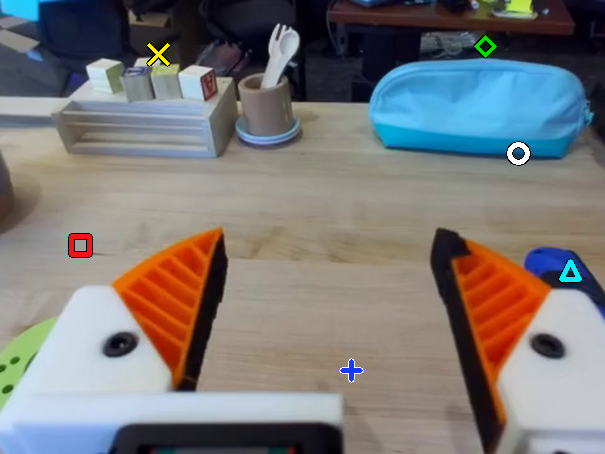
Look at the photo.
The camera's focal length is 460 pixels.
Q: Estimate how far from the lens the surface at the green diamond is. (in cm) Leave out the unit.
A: 266.0
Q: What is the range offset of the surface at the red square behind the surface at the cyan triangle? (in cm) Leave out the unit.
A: 9.8
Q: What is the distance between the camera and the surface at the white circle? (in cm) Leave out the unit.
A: 51.2
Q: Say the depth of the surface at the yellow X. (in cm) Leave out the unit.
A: 217.3
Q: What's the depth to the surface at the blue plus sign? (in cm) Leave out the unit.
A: 32.2
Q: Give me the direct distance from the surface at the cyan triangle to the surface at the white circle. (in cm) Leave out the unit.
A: 21.7
